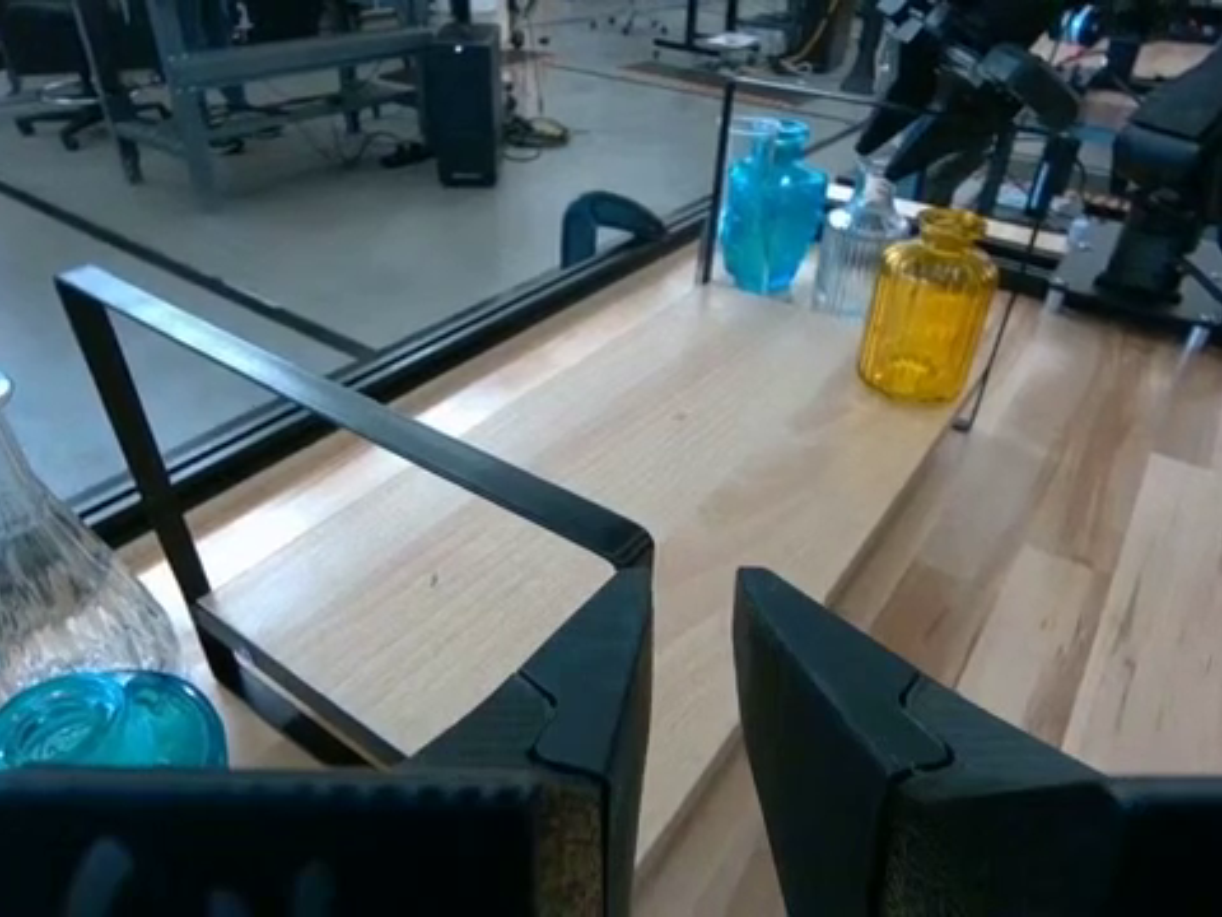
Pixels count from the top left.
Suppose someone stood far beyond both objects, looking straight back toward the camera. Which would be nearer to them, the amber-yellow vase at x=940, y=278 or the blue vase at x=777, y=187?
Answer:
the blue vase
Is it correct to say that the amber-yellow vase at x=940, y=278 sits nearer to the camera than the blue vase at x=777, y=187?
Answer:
yes
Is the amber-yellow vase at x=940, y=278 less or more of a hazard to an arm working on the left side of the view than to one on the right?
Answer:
less
